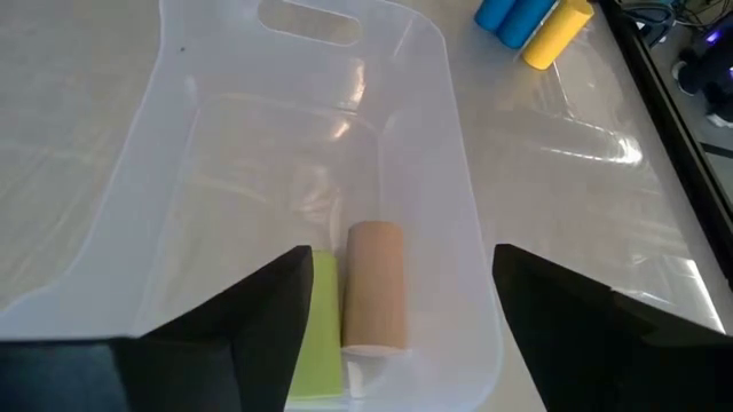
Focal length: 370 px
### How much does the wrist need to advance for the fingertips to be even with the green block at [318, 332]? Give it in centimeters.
3.1 cm

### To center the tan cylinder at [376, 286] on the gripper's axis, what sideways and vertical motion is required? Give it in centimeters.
left by 0.5 cm, down by 3.9 cm

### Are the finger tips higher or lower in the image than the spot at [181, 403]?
higher

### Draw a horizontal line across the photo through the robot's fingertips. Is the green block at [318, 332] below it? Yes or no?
yes

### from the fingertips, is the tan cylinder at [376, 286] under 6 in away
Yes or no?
yes

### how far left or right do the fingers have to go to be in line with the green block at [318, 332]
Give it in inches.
left by 1.1 in

